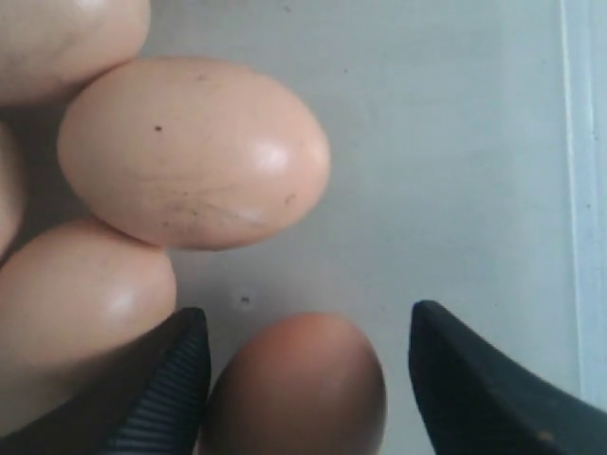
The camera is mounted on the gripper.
does the point at [452, 317] exceed 25 cm in distance from the camera
nope
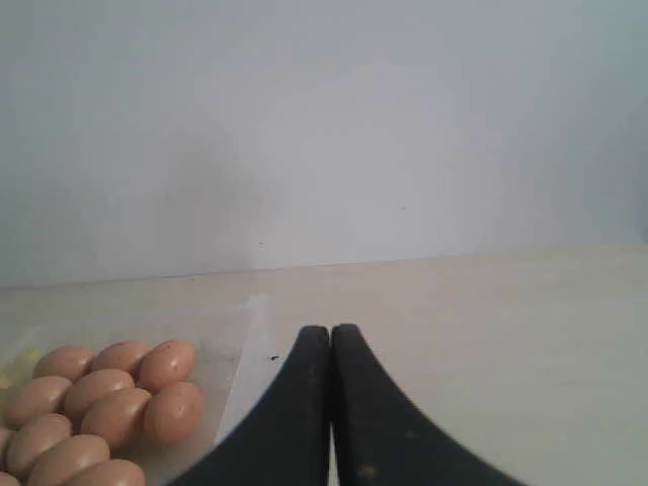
does the point at [126, 410] exceed 80 cm in distance from the camera
nope
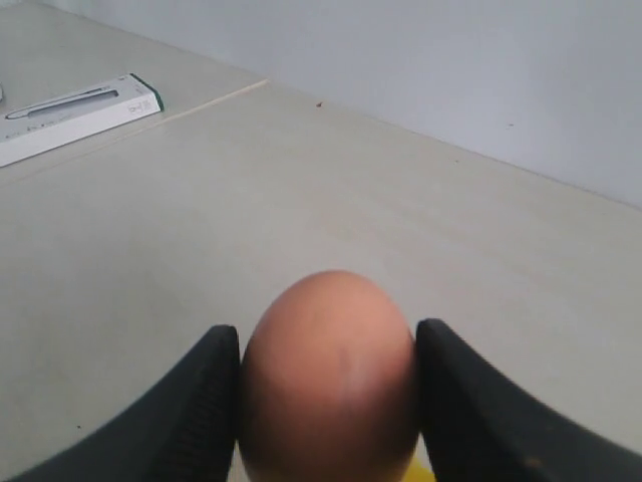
does the point at [554, 242] exceed 76 cm in distance from the camera
nope
